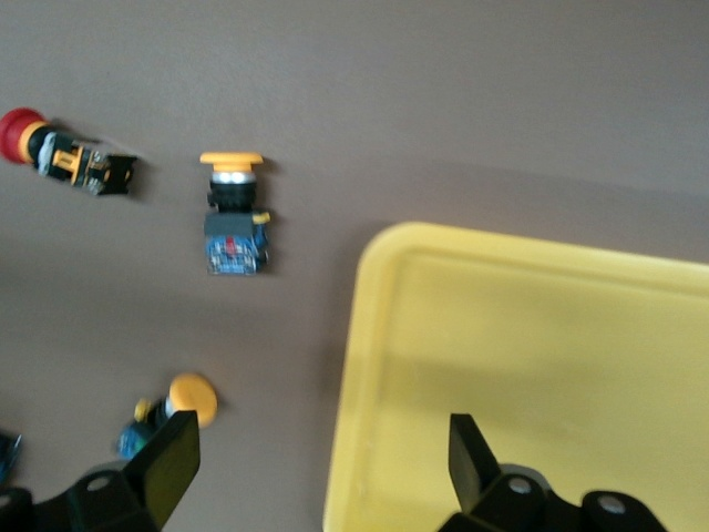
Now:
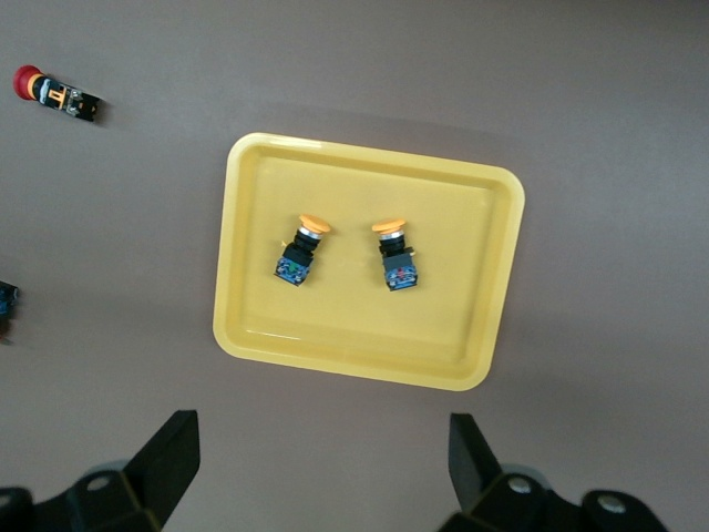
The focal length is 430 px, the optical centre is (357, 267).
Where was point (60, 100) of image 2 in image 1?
[72, 168]
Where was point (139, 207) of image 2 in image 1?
[201, 329]
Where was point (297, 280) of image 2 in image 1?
hidden
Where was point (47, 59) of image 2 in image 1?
[52, 94]
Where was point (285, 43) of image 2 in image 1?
[461, 58]
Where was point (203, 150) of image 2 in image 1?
[308, 241]
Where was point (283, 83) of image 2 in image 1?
[453, 129]
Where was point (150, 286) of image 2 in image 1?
[219, 446]
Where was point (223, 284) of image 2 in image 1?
[345, 469]
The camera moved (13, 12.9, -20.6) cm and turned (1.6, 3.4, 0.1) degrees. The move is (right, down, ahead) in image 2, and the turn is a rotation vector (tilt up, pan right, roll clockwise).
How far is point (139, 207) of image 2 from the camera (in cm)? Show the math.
Match in image 1: (201, 329)
Lens distortion: small
Corrected for the turn = (201, 329) rotated by (-1.6, -3.4, -0.1) degrees = (171, 343)
Disparity in y = 343 - 207 = 136 px
Pixels from centre = 343 - 267 = 76 px
Depth = (focal length * move down - pixels from centre * move ahead) / disparity = (430 * 12.9 - 76 * (-20.6)) / 136 = (5547 - (-1565.6)) / 136 = 7112.6 / 136 = 52.3 cm
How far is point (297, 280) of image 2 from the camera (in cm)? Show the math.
Match in image 1: hidden, so can't triangulate
Depth by eye ≈ 49.7 cm
